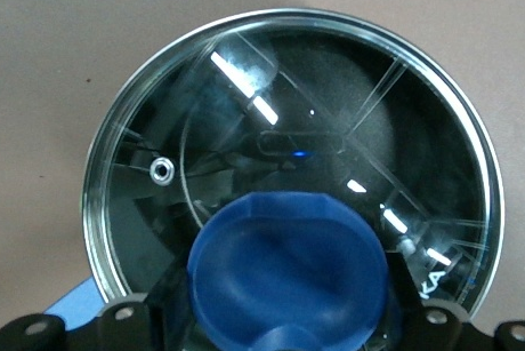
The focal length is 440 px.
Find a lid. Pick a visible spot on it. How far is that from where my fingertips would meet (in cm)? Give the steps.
Where the fingertips would meet: at (291, 287), depth ≈ 16.4 cm
Lid: at (284, 98), depth ≈ 22.2 cm
Forward = object depth − fingertip depth = 22.2 − 16.4 = 5.8 cm
Right of the fingertips ≈ -0.7 cm
Down from the fingertips ≈ -7.3 cm
Straight-line distance = √(forward² + right² + down²) = √(5.8² + (-0.7)² + (-7.3)²) = 9.3 cm
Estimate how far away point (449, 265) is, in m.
0.197
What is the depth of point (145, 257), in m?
0.195
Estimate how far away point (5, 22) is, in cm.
25.1
